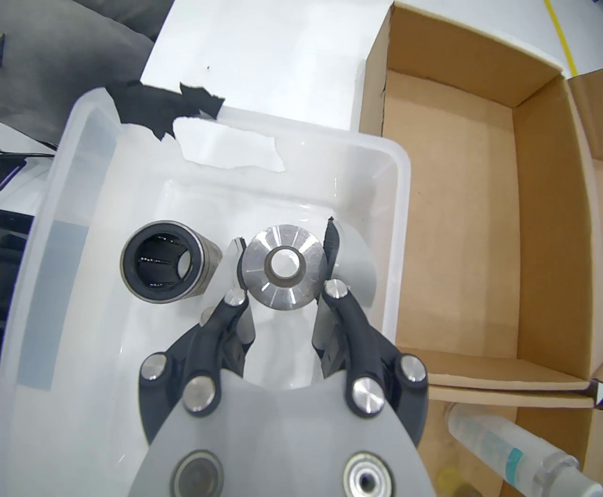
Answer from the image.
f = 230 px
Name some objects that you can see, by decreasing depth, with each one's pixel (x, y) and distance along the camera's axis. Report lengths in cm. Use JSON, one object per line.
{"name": "brown cardboard box", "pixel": [500, 299], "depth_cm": 22.4}
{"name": "clear plastic bin", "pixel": [77, 341], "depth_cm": 18.5}

